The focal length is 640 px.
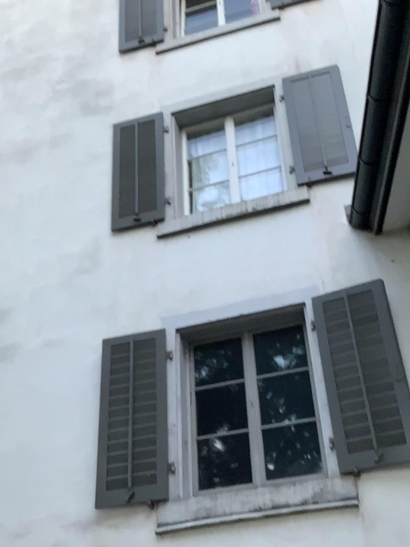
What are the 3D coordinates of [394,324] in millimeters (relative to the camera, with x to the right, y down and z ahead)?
(1359, 364, 4565)

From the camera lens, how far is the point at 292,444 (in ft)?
15.2

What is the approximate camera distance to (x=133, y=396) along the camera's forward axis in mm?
4974

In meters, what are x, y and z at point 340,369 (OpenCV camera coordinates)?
(0.96, 0.68, 4.54)

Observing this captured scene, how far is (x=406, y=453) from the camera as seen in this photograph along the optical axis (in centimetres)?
411

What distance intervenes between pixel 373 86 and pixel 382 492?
2.58 metres

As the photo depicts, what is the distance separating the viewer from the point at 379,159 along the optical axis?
4.47 meters

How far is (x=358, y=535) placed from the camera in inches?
156

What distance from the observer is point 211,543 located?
14.0ft

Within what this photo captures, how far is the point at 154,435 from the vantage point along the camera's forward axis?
4.76 metres

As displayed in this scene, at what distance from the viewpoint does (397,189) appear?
15.4 feet

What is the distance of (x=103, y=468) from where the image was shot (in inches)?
188

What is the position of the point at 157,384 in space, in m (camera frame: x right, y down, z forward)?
(-0.37, 0.85, 4.94)
